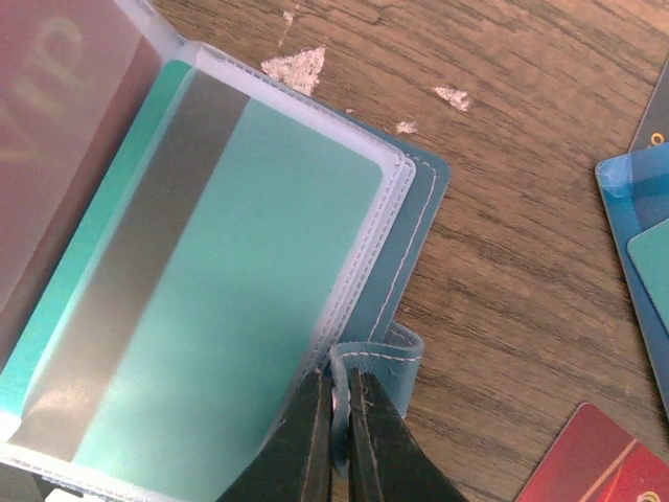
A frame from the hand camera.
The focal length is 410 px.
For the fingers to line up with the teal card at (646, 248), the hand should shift 8 cm right.
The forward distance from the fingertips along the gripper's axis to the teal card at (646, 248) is 3 cm.
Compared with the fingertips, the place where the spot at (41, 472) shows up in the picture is lower.
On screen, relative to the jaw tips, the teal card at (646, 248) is higher.
